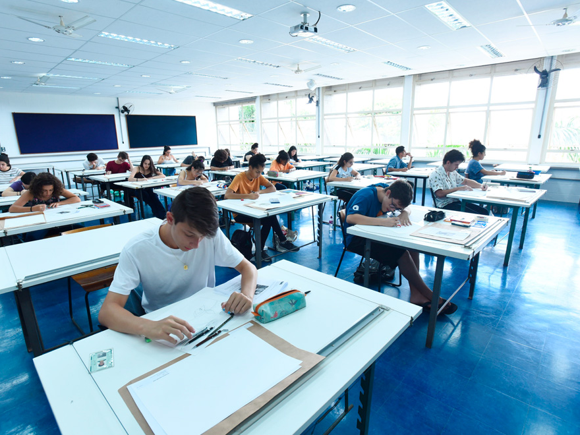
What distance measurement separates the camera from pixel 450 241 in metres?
2.06

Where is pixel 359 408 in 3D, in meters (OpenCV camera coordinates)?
(0.29, 0.81, 1.32)

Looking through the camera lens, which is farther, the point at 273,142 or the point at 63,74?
the point at 273,142

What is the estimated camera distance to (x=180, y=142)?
44.1ft

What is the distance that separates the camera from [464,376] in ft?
6.49

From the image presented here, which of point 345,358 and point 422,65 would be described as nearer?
point 345,358

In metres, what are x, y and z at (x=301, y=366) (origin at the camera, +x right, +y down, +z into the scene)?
(0.03, 0.42, 0.87)

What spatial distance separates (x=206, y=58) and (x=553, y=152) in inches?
309

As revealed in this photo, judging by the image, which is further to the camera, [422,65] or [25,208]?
[422,65]

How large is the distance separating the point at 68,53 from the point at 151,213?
9.91ft

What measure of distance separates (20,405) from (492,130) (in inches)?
383

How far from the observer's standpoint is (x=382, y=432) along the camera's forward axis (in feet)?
5.25

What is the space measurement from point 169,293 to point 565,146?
8.99 meters

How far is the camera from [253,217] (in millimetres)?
3153

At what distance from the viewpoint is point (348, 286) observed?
4.71 feet

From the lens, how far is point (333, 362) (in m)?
0.95

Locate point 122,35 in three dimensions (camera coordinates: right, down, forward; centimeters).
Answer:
(-242, -261, 438)

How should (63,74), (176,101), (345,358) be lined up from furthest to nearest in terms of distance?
(176,101) → (63,74) → (345,358)

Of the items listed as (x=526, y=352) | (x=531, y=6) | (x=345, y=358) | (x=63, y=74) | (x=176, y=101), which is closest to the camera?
(x=345, y=358)

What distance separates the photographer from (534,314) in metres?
2.65

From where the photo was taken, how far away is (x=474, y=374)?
1990mm

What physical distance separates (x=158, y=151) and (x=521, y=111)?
1215 centimetres

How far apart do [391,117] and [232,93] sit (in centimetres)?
554
